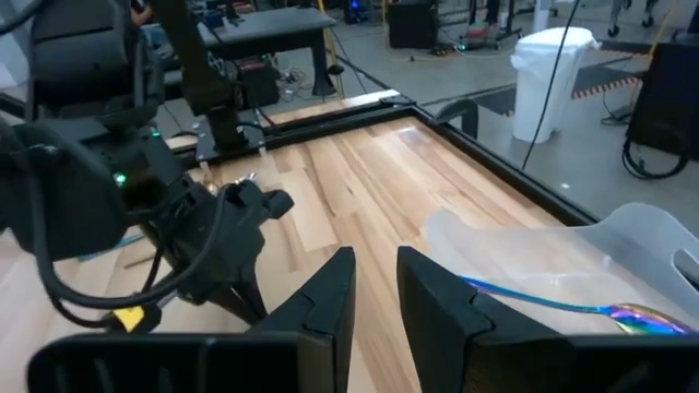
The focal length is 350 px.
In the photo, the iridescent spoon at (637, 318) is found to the right of the gripper.
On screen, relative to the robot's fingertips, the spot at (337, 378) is lower.
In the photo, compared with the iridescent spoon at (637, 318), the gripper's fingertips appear higher.
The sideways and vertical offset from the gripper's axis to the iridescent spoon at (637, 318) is 7.9 inches right and 4.5 inches down.
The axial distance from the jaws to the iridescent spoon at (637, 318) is 4.4 inches.
